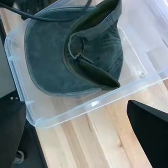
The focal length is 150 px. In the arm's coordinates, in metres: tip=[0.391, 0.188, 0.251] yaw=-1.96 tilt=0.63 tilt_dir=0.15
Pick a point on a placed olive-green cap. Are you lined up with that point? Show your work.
Placed olive-green cap: pixel (71, 55)
Where the gripper would land if lowered vertically: (109, 110)
Offset right in the image ≈ -0.050 m
Offset up in the image ≈ 0.093 m
Image right, in the arm's axes = (cos(yaw), sin(yaw)) = (cos(-1.96), sin(-1.96)) = (-0.379, -0.925)
Image up, in the arm's axes = (-sin(yaw), cos(yaw)) = (0.925, -0.379)
Move = offset right × image right + offset up × image up = -0.050 × (-0.379, -0.925) + 0.093 × (0.925, -0.379) = (0.105, 0.011) m
Goal = tip + move = (0.391, 0.188) + (0.105, 0.011) = (0.496, 0.199) m
Length of the move = √(0.105² + 0.011²) = 0.106 m
Lined up (within 0.02 m)? 0.106 ≥ 0.02, so no
